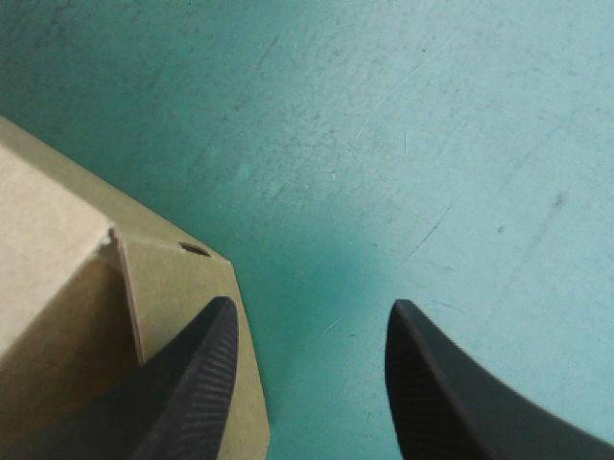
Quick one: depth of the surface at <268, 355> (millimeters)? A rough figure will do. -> 282
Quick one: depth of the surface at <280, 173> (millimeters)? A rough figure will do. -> 284
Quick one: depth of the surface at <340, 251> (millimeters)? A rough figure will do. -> 282
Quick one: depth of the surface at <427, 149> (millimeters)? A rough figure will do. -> 281
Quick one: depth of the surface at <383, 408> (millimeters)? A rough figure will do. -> 278
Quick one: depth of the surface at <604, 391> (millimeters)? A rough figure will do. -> 272
